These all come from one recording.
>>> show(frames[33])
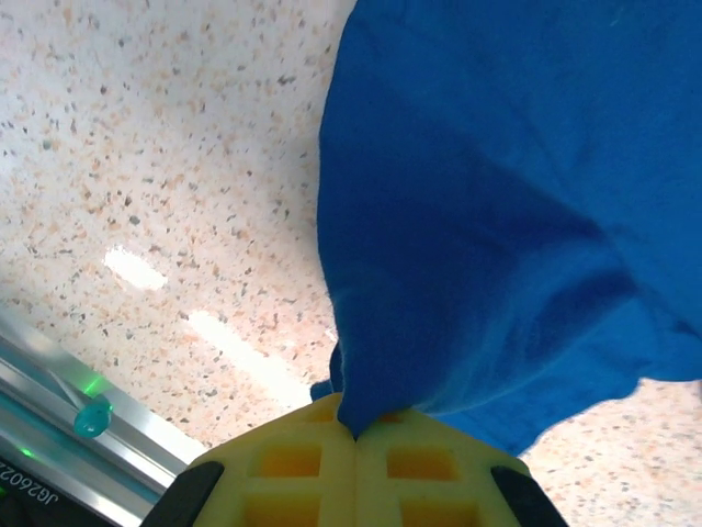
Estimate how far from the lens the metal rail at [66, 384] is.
188 millimetres
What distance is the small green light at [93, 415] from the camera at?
184 millimetres
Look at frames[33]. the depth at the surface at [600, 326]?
175 millimetres
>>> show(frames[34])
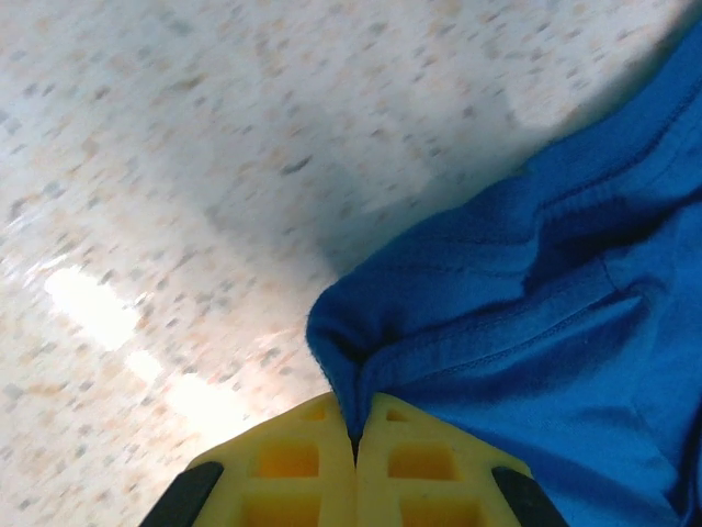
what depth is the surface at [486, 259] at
122 millimetres
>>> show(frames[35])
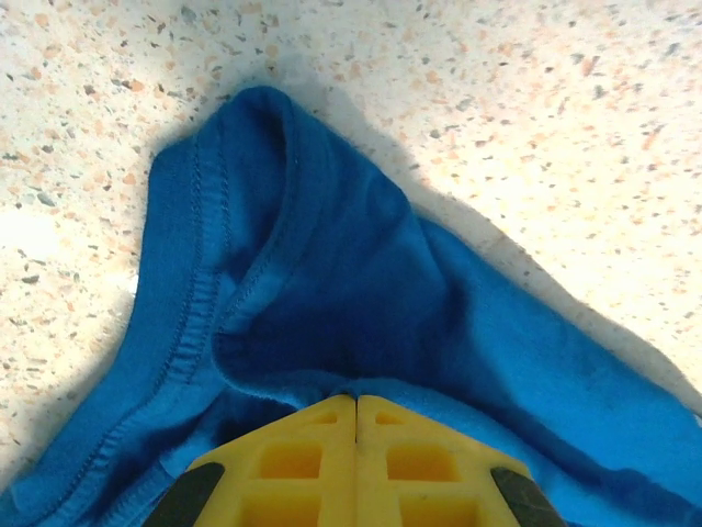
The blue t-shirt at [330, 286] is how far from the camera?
135 millimetres
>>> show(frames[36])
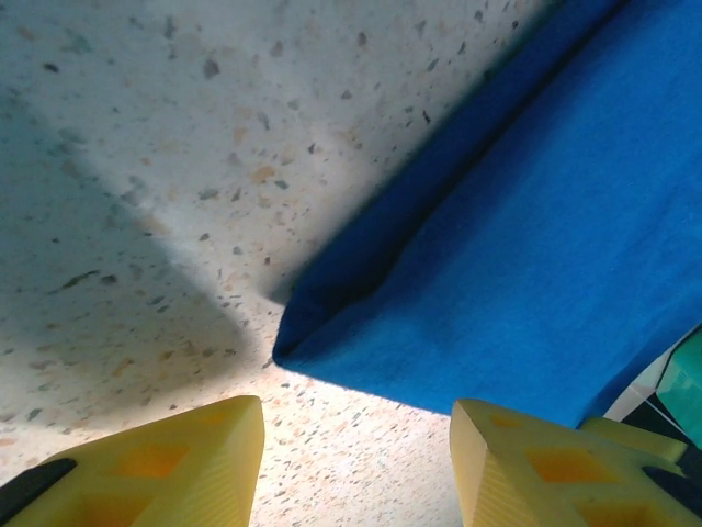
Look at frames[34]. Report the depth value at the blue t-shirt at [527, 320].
127 millimetres
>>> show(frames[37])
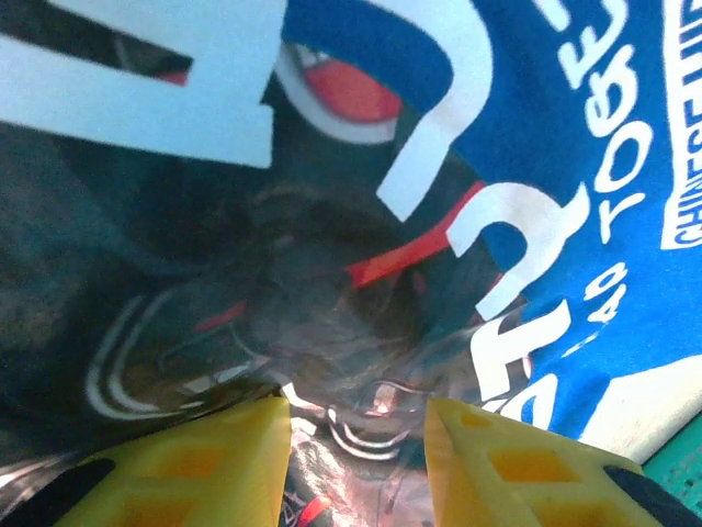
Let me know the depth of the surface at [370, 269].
81 millimetres
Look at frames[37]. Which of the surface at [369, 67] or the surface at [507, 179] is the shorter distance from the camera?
the surface at [369, 67]
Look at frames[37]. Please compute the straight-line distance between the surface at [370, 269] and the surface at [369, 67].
35 millimetres
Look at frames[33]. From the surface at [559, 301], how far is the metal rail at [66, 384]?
216 millimetres
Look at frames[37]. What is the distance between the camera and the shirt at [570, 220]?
107 millimetres
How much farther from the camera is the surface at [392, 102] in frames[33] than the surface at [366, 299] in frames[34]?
40 millimetres
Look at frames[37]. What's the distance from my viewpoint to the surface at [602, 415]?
253 millimetres
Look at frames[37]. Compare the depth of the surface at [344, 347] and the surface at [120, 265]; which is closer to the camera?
the surface at [120, 265]
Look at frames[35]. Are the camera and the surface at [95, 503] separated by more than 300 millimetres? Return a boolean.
false
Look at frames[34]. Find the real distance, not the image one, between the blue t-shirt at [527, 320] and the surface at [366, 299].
50 millimetres
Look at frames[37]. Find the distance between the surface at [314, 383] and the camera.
87 millimetres
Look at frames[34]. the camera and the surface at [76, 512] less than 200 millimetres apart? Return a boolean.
true
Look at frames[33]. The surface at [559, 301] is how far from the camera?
174 millimetres
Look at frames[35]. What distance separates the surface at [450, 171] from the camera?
136 millimetres
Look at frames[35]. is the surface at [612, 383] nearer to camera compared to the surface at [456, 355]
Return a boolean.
false
